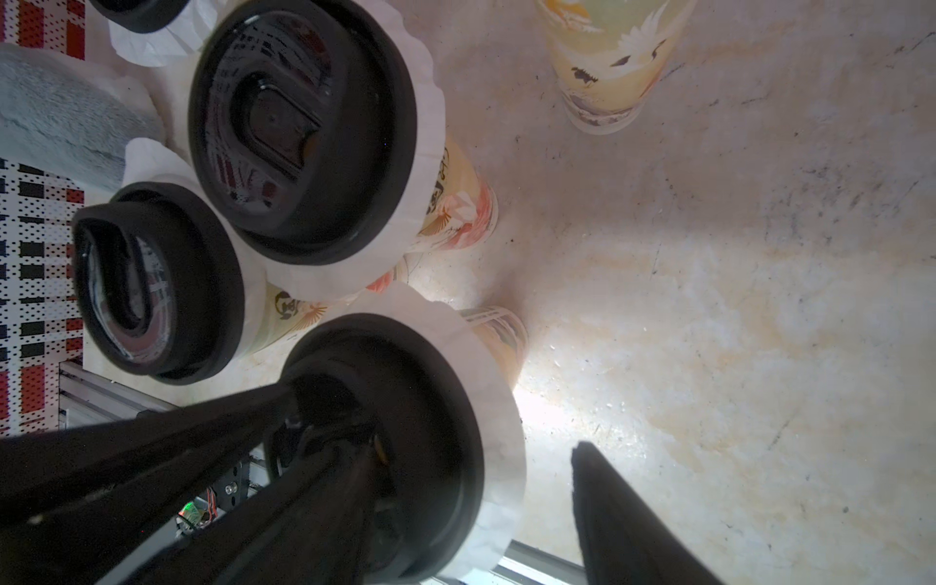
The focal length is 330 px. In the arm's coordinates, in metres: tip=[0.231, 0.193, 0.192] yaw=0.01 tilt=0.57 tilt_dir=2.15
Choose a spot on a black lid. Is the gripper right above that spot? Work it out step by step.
Black lid: at (151, 240)
Going straight down, the gripper lands at: (480, 463)
Gap right in the image ≈ -0.131 m
Gap up in the image ≈ 0.067 m
Image right, in the arm's axes = (cos(yaw), sin(yaw)) = (cos(0.01), sin(0.01)) = (1.000, 0.010)
Image up, in the arm's axes = (-sin(yaw), cos(yaw)) = (-0.010, 1.000)
Move = gap right × image right + gap up × image up = -0.131 × (1.000, 0.010) + 0.067 × (-0.010, 1.000) = (-0.132, 0.066) m
Target = tip + move = (0.231, 0.193) + (-0.132, 0.066) = (0.099, 0.259) m
Length of the move = √((-0.132)² + 0.066²) = 0.148 m
Lined up (within 0.02 m)? 0.148 ≥ 0.02, so no
